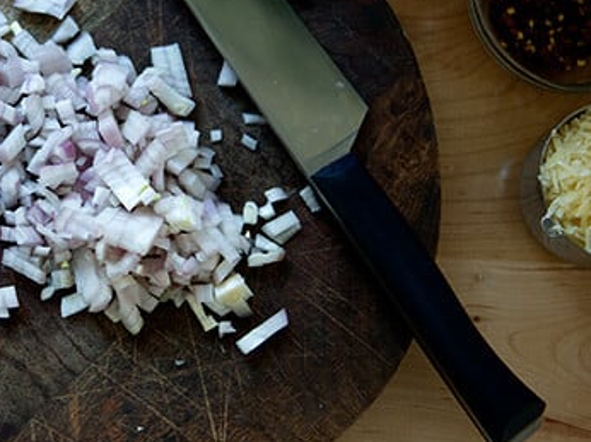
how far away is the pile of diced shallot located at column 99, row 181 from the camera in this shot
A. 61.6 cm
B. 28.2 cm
A. 61.6 cm
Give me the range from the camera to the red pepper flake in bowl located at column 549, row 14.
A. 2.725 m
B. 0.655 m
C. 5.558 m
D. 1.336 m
B. 0.655 m
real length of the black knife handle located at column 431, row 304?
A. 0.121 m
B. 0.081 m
A. 0.121 m
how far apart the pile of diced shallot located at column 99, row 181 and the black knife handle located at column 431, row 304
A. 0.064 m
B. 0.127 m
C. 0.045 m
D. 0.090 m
B. 0.127 m
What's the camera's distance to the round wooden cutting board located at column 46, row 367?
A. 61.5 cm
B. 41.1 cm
A. 61.5 cm
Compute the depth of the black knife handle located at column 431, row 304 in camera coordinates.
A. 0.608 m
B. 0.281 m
A. 0.608 m
